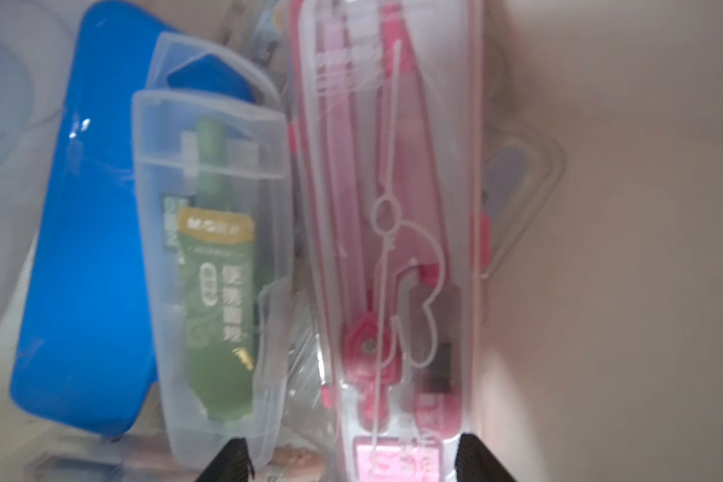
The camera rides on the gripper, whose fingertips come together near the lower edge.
> Along the direction of approach, how far does the green label at (215, 235) lie ahead of the tips (centimetres)? Round it. Say it as you would aloud.
Four centimetres
> What is the remaining forward travel for the fingers to reach the pink case at (384, 39) (centimetres)? Round it. Say it as you would aloud.
Five centimetres
> Check whether the end effector's approach axis comes within 4.6 centimetres of the green label at (215, 235).
No
> What vertical jog, in the gripper frame, puts the fingertips in line with the pink case at (384, 39) (centimetres)? Round it. Say it as you would aloud.
Up ten centimetres
